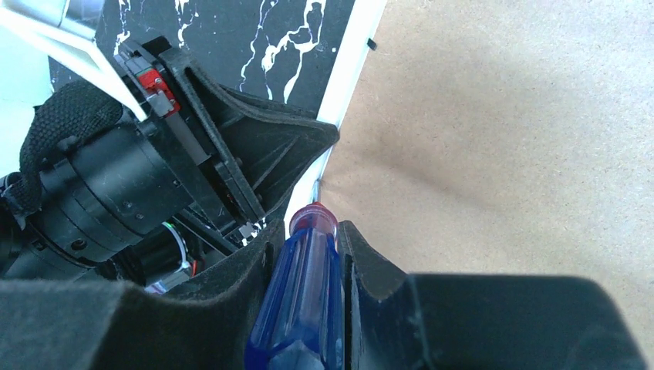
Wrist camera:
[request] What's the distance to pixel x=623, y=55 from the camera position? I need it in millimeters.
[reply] 150
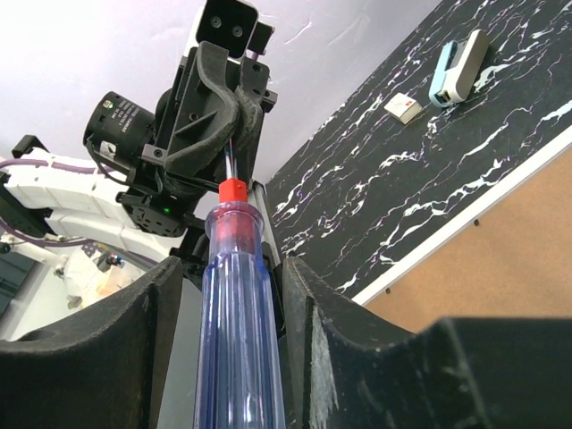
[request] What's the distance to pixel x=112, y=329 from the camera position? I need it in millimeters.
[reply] 74
